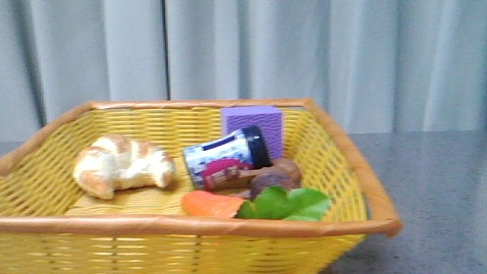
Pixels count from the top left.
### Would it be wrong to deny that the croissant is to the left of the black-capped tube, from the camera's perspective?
yes

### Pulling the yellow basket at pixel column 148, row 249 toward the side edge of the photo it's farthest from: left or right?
right

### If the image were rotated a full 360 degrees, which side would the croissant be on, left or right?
left

